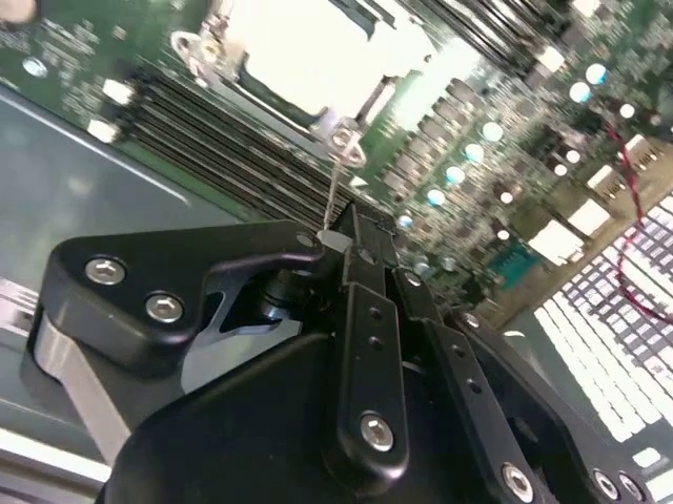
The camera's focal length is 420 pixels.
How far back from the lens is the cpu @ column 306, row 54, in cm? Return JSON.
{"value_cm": 18}

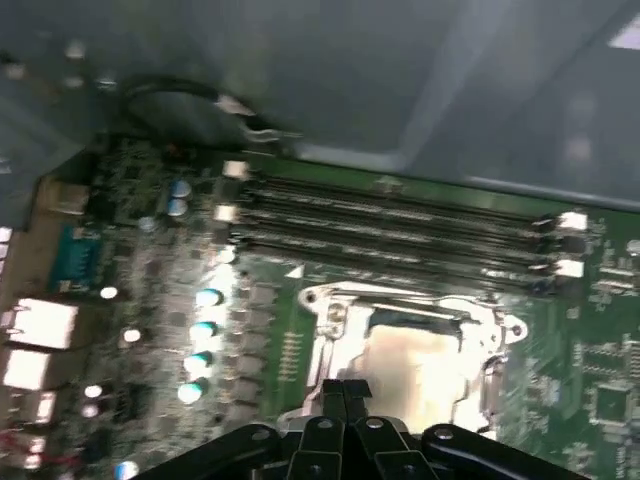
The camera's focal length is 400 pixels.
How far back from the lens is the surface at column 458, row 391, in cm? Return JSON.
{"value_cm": 17}

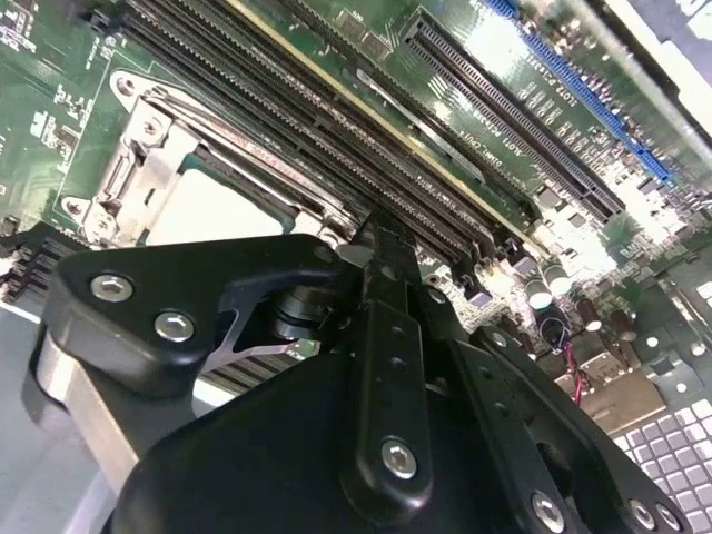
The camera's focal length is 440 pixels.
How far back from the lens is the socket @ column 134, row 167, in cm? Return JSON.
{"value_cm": 15}

